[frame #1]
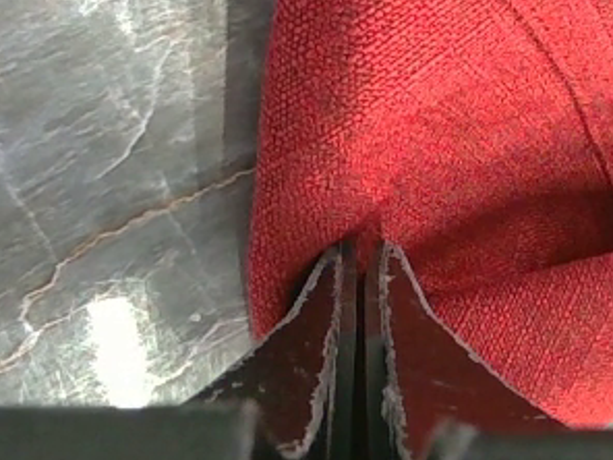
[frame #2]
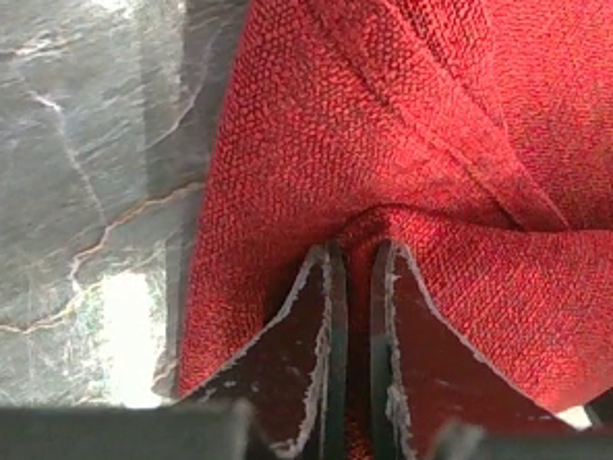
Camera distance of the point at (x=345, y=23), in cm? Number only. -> 11.9
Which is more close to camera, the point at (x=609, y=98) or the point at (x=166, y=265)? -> point at (x=166, y=265)
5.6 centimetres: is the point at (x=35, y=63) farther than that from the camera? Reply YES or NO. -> YES
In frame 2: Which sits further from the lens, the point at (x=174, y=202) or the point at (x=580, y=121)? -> point at (x=580, y=121)
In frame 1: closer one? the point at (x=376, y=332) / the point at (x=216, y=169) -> point at (x=376, y=332)
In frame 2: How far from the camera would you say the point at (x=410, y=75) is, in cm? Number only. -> 12.8
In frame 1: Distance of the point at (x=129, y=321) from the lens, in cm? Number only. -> 13.3
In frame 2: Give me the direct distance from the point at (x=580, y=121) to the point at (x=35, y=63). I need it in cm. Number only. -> 11.9
